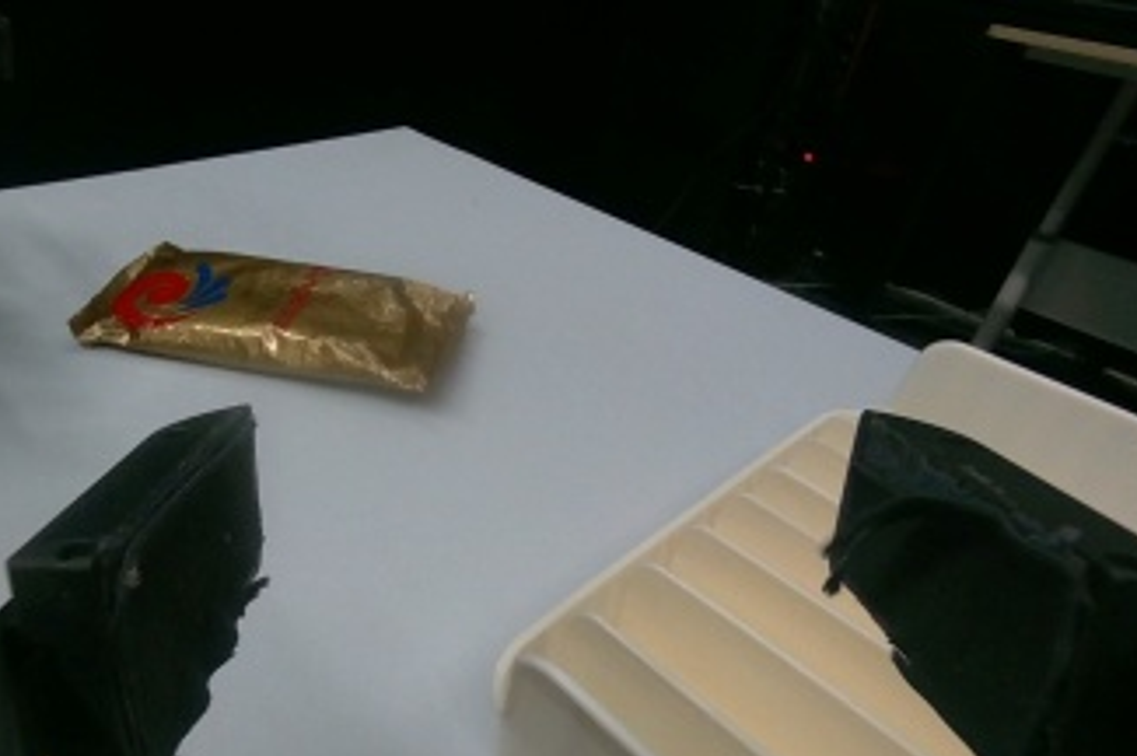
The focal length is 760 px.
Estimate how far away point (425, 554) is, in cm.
29.9
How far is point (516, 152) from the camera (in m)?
1.554
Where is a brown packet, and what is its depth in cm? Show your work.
Location: (218, 306)
Endpoints: (104, 290), (457, 343)
Size in the image = √((457 − 104)² + (343 − 290)²) = 357 px
True size ≈ 19.2 cm
Depth = focal length × true size / size in the image = 760 × 19.2 / 357 = 40.9 cm
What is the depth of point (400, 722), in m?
0.239
